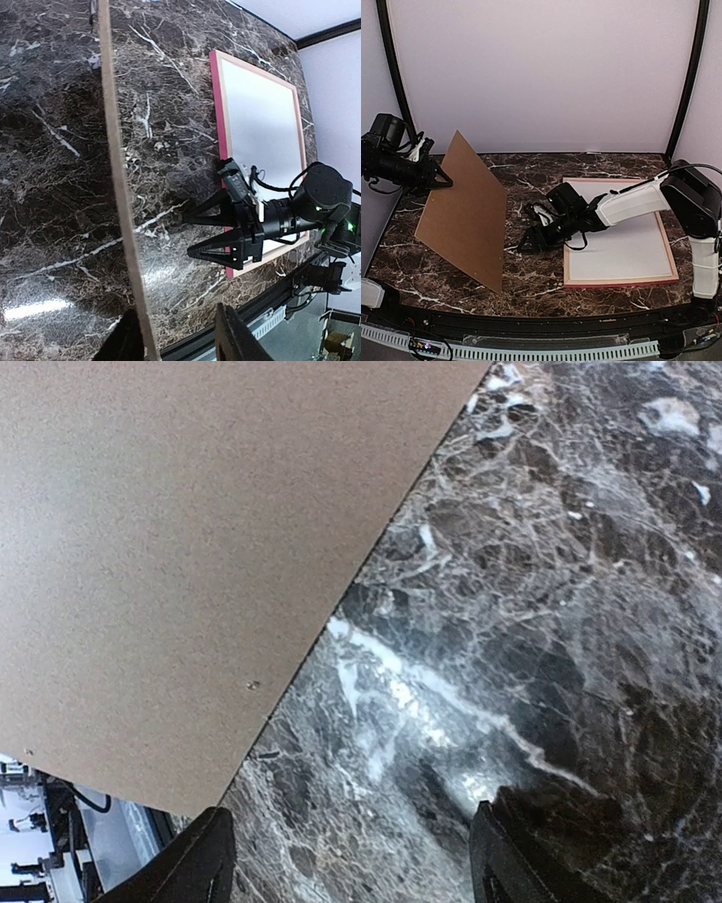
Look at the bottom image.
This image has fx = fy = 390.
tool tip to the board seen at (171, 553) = 0.103 meters
